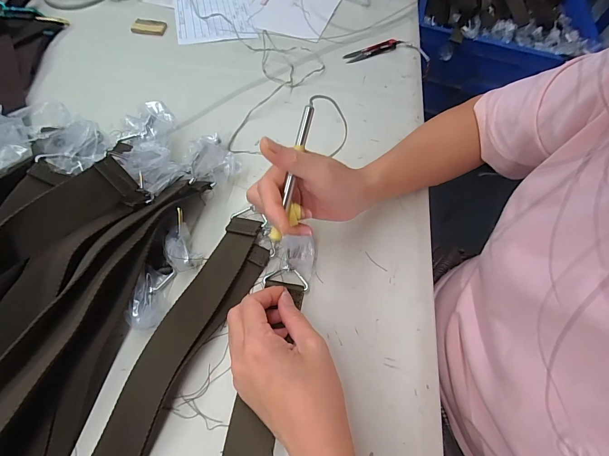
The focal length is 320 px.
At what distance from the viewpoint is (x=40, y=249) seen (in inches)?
11.38

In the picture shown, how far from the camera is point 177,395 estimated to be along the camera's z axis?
276 millimetres

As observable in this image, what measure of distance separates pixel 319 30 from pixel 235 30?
0.525ft

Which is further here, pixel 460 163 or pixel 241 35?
pixel 241 35

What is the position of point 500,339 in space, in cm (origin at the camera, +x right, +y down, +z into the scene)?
(17.7, 10.1, 29.0)

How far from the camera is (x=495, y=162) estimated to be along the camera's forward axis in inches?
15.10

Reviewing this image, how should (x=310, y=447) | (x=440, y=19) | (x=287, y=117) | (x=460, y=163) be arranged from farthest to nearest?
(x=440, y=19)
(x=287, y=117)
(x=460, y=163)
(x=310, y=447)

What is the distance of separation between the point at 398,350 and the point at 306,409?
122 mm

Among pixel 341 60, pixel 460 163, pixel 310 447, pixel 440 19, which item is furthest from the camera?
pixel 440 19

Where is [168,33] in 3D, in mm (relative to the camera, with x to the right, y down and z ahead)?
(-246, -353, 580)

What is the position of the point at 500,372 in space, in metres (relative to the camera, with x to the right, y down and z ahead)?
(0.171, 0.126, 0.278)

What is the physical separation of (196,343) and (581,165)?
0.35 meters

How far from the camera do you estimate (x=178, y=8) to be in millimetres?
626

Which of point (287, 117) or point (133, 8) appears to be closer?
point (287, 117)

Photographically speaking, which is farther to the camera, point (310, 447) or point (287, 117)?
point (287, 117)

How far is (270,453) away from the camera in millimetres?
252

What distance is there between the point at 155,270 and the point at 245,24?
1.705 ft

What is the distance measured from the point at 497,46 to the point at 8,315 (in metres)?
1.43

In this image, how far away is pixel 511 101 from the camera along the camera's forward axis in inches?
13.40

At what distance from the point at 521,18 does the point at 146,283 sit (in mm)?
1485

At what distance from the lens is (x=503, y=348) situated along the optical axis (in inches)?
11.17

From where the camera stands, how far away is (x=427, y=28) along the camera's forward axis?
44.37 inches

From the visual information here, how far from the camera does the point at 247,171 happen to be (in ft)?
1.34
